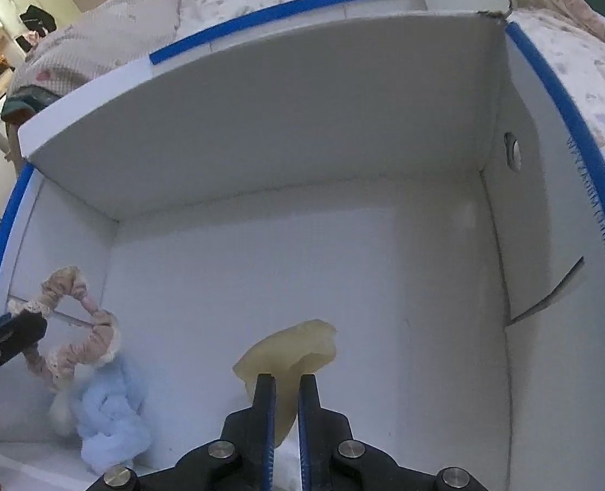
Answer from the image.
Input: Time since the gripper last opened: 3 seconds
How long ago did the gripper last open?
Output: The gripper last opened 3 seconds ago.
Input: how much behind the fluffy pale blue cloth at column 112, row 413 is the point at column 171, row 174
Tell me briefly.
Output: 7.5 centimeters more distance.
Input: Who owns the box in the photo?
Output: Can't tell from the photo.
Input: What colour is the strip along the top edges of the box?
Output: Blue
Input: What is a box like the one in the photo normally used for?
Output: It is normally used for holding or storing things.
